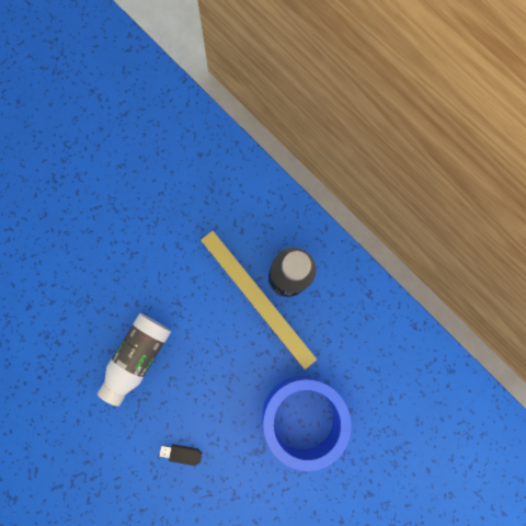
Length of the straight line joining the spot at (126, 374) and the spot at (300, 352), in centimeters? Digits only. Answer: 20.8
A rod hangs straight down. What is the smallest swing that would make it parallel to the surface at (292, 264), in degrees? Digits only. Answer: 90
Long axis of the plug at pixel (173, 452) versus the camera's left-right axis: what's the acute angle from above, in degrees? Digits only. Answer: 9
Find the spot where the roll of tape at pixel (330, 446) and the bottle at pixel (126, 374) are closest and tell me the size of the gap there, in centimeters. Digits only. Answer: 14.1
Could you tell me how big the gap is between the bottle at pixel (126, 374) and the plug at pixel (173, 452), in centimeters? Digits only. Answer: 7.0
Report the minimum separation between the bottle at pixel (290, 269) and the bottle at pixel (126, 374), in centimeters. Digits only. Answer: 13.5
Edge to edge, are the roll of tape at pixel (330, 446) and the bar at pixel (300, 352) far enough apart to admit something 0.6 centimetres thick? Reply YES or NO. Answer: YES
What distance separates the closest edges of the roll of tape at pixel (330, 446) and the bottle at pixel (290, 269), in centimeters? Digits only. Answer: 9.9
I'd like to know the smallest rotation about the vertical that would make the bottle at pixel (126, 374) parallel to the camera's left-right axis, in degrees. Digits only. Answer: 60
